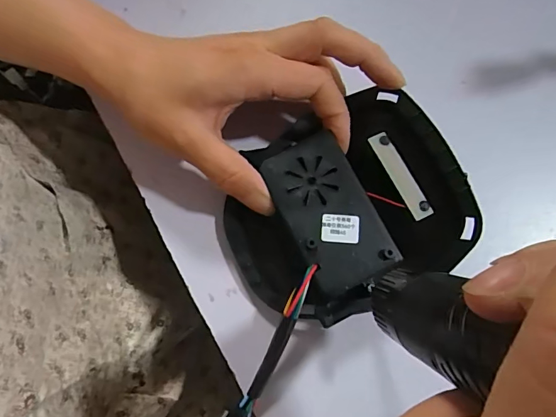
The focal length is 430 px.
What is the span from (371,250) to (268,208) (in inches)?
2.43

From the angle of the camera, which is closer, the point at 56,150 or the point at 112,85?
the point at 112,85

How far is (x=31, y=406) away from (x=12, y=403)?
0.41 inches

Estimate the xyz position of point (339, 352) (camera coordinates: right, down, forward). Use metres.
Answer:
(0.036, 0.084, 0.255)

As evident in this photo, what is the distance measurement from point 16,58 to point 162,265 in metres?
0.183

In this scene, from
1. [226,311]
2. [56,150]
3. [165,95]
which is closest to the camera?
[165,95]

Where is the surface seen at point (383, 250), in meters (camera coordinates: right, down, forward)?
(0.057, 0.023, 0.232)

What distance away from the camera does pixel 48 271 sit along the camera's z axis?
0.255 meters

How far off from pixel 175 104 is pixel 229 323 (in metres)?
0.130

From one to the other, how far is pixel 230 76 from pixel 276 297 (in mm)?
125

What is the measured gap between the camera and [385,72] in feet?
0.778

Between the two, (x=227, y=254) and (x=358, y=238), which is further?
(x=227, y=254)

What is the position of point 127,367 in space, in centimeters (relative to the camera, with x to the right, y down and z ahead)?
(-10.1, 10.8, 29.4)

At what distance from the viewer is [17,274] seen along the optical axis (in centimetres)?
21.9

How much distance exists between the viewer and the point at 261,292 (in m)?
0.253

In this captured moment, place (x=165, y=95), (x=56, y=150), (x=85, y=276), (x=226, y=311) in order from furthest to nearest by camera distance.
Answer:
(x=56, y=150), (x=85, y=276), (x=226, y=311), (x=165, y=95)

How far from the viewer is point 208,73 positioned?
22.9cm

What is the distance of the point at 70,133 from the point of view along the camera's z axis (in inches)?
14.71

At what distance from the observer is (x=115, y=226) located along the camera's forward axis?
0.341 meters

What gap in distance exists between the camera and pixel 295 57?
24.0 centimetres

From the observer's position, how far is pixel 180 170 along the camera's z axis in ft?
0.925

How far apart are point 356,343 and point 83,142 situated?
11.31 inches

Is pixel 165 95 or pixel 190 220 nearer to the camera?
pixel 165 95
